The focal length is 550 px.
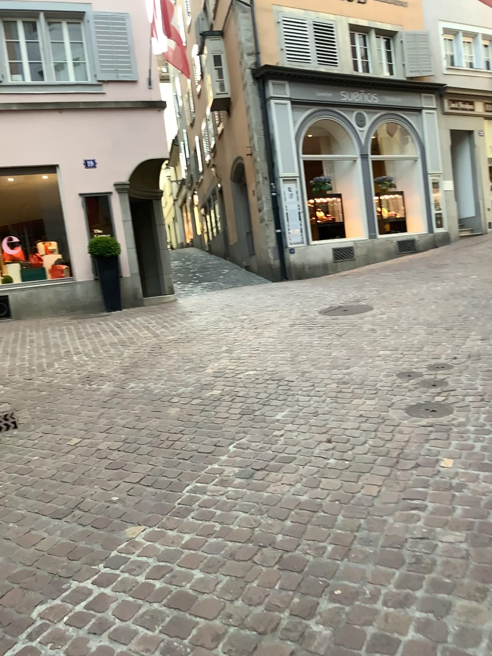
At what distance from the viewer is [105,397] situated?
4582mm

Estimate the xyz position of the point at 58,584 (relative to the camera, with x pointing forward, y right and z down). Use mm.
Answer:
(2184, -743, 1053)

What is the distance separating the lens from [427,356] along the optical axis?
4664 millimetres

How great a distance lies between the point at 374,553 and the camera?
6.88 feet

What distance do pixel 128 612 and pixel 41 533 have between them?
822 millimetres

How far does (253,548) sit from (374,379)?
88.9 inches

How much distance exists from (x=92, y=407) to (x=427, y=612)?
10.4 feet

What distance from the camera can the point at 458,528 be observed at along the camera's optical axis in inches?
85.5

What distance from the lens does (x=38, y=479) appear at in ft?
10.4

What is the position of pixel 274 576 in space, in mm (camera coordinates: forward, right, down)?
(2049, 110, 959)

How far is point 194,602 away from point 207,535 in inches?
16.8

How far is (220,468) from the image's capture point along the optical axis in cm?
302

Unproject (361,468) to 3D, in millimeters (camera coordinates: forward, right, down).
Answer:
(2797, 596, 758)

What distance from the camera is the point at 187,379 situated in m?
4.81

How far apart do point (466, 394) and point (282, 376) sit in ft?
4.88

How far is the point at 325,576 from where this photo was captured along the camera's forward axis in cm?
201

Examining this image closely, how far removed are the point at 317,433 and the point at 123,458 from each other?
119 cm

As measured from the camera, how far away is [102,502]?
9.20 feet
